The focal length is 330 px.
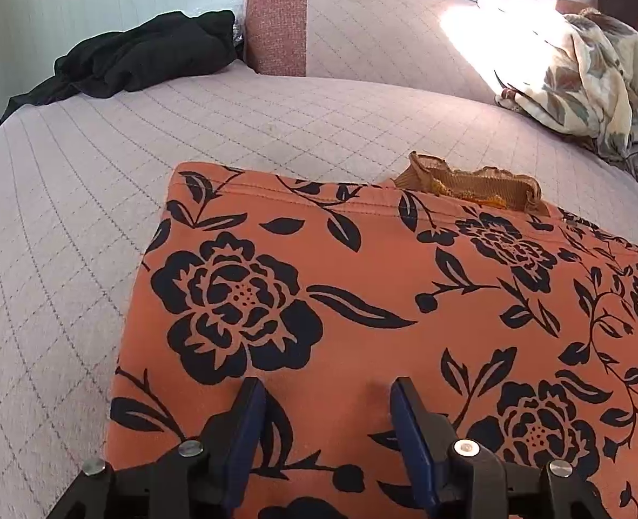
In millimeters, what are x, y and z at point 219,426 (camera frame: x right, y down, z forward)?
(-29, 47, 84)

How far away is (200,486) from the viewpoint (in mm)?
62

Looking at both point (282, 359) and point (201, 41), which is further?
point (201, 41)

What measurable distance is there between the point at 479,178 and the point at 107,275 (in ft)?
0.981

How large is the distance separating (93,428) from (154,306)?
0.226 ft

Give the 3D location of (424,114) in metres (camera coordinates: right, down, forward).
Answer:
(0.141, -0.202, 0.409)

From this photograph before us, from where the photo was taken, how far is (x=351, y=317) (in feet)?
0.483

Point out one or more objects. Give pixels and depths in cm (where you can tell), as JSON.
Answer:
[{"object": "orange garment", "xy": [380, 318], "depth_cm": 14.8}, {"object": "floral blanket", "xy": [596, 86]}, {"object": "bed", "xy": [29, 280]}]

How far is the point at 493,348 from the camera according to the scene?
140 mm

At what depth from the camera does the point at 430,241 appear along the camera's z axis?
19.1 centimetres

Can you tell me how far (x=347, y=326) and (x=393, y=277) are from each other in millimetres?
41

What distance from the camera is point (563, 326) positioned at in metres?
0.155

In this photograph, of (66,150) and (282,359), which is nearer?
(282,359)

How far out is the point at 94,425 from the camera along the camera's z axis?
0.116 m

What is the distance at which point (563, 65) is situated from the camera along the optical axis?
1.333ft

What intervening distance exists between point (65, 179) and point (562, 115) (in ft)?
2.335

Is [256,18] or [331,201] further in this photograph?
[256,18]

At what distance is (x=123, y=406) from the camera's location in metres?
0.100
